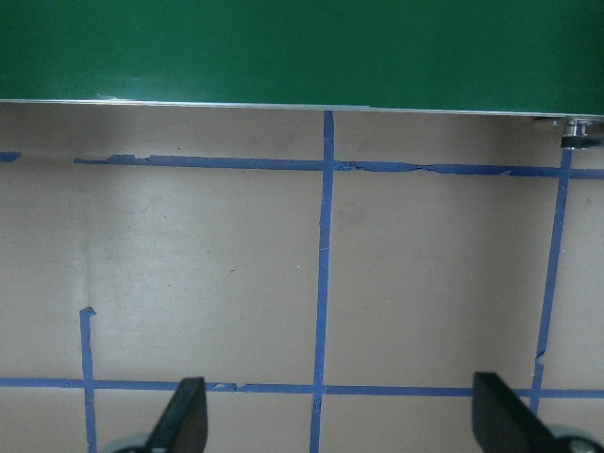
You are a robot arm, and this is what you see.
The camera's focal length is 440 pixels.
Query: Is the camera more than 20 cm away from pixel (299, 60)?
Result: Yep.
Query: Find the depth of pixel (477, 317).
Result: 46.2 cm.
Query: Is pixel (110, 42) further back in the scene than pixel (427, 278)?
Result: Nope.
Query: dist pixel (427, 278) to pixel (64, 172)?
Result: 38.3 cm.
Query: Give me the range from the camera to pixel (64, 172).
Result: 43.2 cm.
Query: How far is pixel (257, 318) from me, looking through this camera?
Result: 45.9 cm.
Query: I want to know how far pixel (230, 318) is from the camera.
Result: 45.9 cm.
